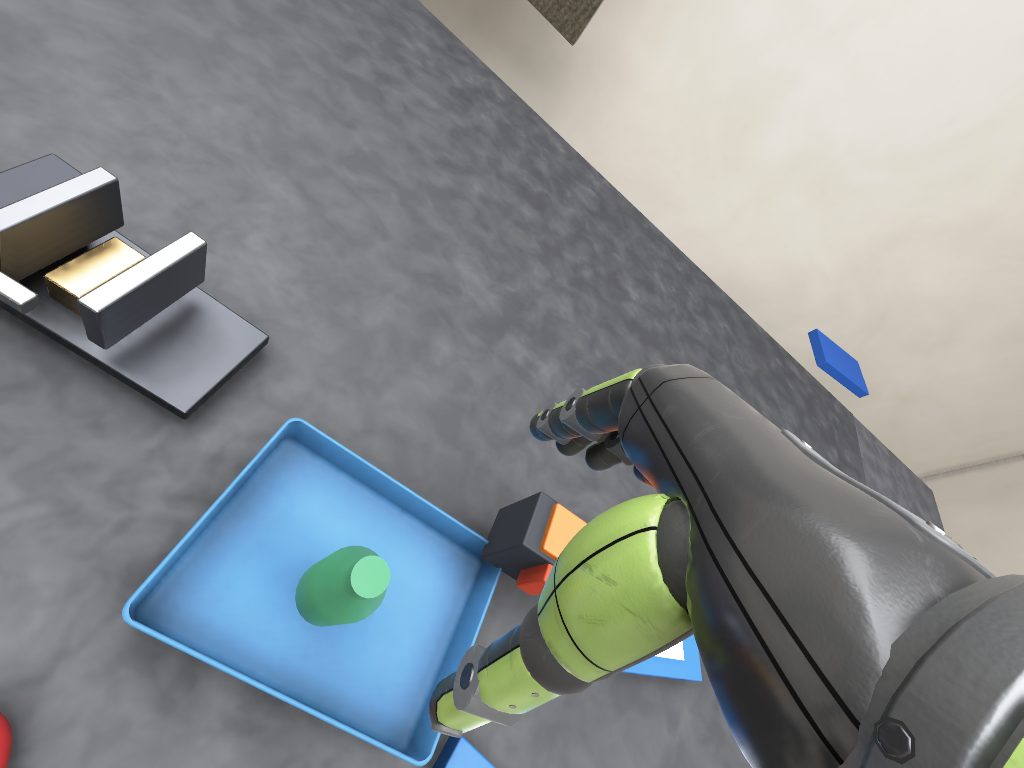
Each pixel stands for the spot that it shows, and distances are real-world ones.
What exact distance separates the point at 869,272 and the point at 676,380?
6.699 ft

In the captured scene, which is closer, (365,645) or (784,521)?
(784,521)

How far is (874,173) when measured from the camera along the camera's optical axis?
1.466 metres

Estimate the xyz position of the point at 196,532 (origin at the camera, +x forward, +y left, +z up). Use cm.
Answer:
(30.9, 21.3, -10.0)

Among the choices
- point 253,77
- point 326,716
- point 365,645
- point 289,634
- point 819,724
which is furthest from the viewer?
point 253,77

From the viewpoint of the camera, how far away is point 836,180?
1514 millimetres

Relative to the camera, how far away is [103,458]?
0.326 metres

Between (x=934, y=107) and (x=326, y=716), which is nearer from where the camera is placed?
(x=326, y=716)

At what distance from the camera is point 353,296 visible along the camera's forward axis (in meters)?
0.497

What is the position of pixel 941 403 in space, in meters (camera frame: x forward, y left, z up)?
(1.933, -1.814, -0.082)

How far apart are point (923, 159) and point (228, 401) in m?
1.942

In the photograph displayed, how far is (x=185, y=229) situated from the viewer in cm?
42.8

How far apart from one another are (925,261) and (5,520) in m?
2.243

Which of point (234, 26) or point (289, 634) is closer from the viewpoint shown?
point (289, 634)

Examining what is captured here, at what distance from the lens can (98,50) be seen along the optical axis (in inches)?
18.02

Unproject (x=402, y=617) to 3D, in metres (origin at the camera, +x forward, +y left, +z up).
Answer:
(0.382, 0.091, -0.195)

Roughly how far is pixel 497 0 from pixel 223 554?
1802 millimetres

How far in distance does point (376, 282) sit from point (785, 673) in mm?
522

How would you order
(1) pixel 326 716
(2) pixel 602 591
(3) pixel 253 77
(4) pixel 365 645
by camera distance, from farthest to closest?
(3) pixel 253 77 → (4) pixel 365 645 → (1) pixel 326 716 → (2) pixel 602 591

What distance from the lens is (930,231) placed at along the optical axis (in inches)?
59.96

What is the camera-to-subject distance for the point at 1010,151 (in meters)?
1.322

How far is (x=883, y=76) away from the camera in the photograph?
130.4cm

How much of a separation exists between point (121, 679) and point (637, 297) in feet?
2.591
